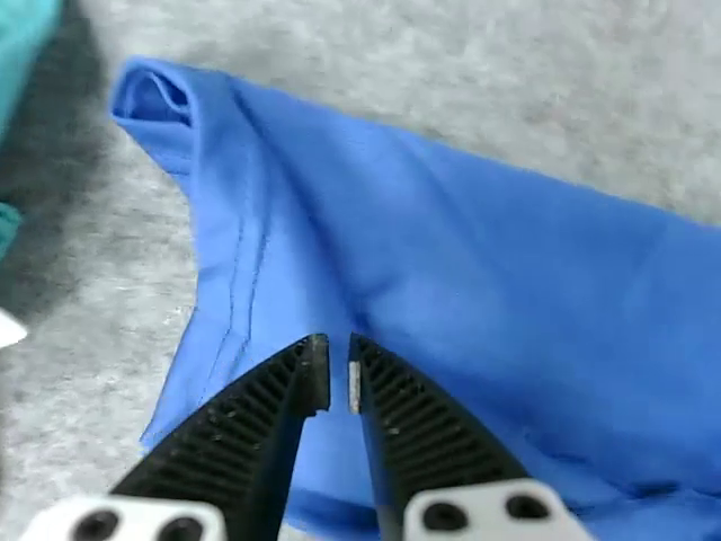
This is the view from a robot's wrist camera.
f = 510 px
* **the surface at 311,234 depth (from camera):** 14.7 cm
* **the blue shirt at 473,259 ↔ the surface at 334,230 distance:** 4.3 cm
